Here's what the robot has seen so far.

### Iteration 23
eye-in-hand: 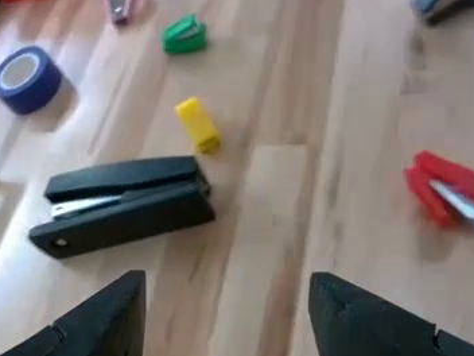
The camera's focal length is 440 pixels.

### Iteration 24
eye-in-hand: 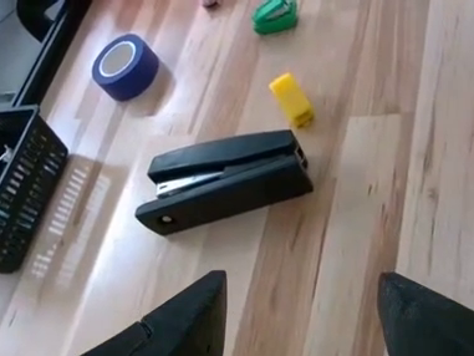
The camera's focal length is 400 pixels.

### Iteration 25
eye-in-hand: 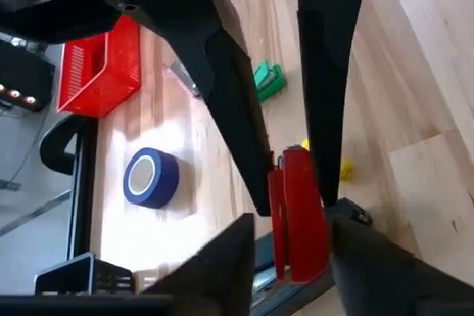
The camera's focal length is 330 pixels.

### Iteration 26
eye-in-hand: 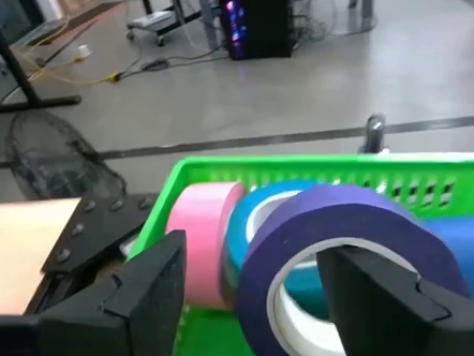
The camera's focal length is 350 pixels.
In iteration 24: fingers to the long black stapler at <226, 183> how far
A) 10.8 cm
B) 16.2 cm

B

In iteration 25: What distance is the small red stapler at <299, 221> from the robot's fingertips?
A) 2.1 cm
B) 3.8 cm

A

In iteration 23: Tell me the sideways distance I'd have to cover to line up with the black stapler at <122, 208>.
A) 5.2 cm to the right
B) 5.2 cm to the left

B

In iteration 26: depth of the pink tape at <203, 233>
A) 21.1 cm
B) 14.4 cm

B

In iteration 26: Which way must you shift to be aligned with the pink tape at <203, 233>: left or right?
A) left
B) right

A

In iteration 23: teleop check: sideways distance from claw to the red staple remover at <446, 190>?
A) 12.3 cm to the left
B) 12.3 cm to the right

B

